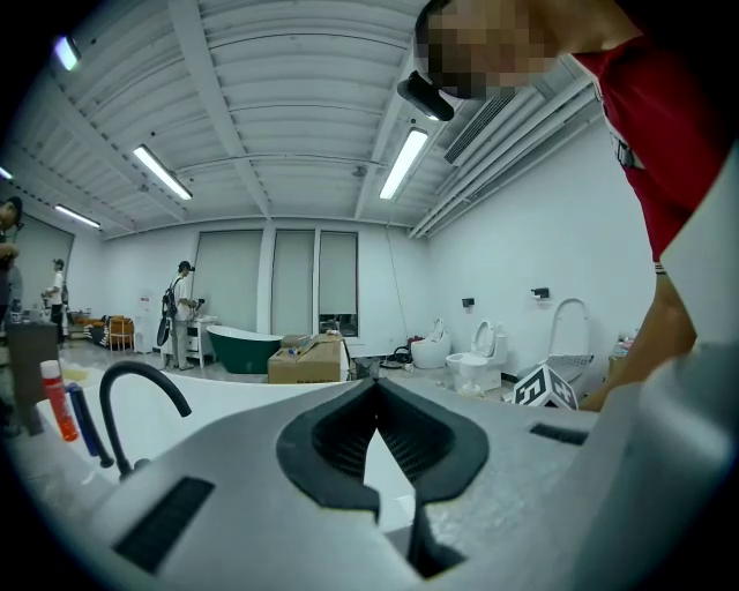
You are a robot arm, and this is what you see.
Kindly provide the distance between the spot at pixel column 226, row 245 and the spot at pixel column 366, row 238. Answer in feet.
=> 10.1 feet
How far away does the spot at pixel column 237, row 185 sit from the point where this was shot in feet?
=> 7.3 feet
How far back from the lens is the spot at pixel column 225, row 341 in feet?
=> 6.9 feet
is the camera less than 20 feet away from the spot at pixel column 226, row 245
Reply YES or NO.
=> YES
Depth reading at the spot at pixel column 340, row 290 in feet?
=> 11.5 feet
